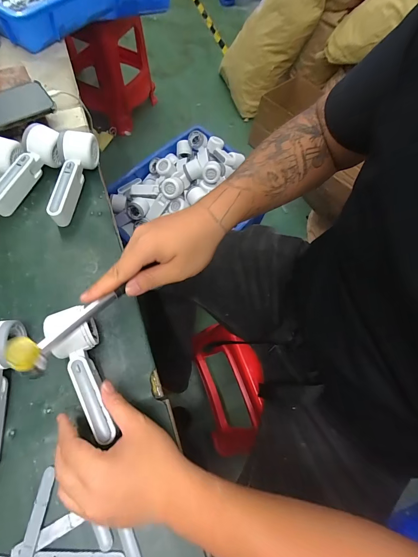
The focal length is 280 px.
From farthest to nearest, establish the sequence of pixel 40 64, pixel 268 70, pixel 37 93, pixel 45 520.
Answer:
pixel 268 70 → pixel 40 64 → pixel 37 93 → pixel 45 520

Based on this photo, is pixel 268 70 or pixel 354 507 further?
pixel 268 70

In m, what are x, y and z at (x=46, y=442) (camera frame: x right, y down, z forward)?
(-0.198, 0.199, 0.334)

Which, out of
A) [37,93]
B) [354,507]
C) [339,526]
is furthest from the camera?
[37,93]

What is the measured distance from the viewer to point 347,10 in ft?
4.46

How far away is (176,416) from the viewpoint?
39.97 inches

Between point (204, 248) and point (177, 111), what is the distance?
64.82 inches

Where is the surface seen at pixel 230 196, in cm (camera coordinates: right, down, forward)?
(2.4, -9.6, 32.9)

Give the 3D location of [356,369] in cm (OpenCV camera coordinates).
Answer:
(16.2, 10.0, 32.8)

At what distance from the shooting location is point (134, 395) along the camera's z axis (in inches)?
14.62

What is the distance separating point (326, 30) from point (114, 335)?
72.79 inches

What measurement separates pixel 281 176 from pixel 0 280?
421 mm

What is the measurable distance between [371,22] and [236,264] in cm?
140.4

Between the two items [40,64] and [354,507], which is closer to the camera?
[354,507]

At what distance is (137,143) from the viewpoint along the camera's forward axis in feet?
5.03

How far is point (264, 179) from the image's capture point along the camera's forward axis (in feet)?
1.13

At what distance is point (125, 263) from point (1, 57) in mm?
615

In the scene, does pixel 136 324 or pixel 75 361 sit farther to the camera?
pixel 136 324

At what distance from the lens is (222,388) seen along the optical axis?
3.332ft

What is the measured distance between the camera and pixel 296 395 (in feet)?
1.34

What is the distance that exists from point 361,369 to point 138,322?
28.2cm

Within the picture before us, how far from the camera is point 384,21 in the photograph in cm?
122.3

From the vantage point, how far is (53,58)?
1.925 feet
